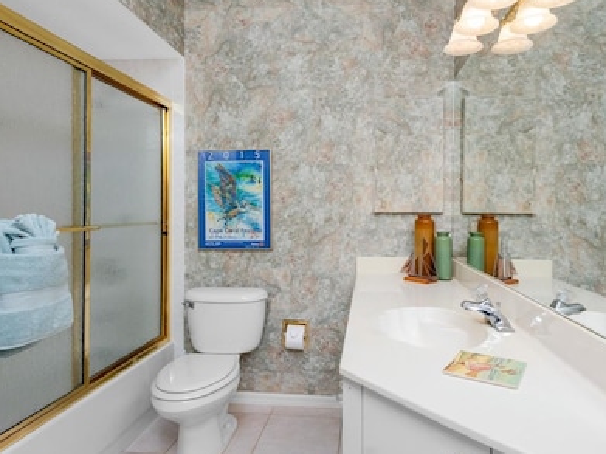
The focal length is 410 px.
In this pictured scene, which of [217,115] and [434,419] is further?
[217,115]

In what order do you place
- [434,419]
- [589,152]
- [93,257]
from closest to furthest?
[434,419] → [589,152] → [93,257]

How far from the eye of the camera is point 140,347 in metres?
2.29

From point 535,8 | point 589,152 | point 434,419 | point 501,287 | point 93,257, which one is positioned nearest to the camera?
point 434,419

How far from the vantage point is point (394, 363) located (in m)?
1.03

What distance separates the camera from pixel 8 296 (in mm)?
1239

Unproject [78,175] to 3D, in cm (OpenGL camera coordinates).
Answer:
(-98, 23, -180)

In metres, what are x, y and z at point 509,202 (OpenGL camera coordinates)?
(0.82, 0.10, -1.57)

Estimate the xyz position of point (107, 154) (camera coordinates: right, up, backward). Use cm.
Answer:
(-95, 36, -201)

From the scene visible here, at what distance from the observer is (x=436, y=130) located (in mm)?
2241

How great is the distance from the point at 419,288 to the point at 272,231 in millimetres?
914

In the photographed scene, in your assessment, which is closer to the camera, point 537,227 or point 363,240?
point 537,227

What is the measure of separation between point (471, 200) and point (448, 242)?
25 centimetres

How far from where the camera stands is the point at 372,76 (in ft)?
7.46

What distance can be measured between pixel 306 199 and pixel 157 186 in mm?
891

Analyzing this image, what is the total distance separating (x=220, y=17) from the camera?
2392 mm

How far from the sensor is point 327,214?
2.34 m

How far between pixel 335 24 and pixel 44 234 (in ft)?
6.03

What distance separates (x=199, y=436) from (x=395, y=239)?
140cm

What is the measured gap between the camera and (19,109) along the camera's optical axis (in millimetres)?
1496

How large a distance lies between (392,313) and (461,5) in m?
1.67

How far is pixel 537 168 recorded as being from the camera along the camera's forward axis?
131 cm

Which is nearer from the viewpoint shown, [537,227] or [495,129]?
[537,227]
